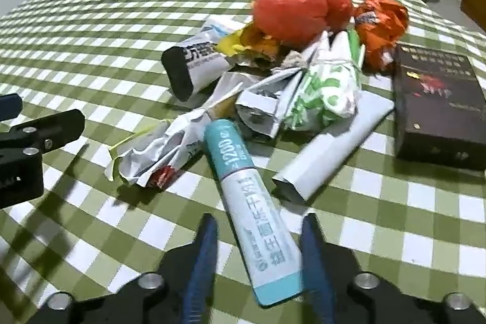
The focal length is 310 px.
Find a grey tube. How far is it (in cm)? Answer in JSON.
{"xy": [335, 144], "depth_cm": 14.4}
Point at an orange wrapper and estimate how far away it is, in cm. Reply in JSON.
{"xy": [383, 24], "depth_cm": 18.2}
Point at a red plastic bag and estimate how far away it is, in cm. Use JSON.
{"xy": [295, 9], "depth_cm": 17.8}
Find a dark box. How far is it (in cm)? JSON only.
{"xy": [440, 104], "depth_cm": 13.9}
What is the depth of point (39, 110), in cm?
19.7
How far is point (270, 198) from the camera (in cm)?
12.8
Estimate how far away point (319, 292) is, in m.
0.084
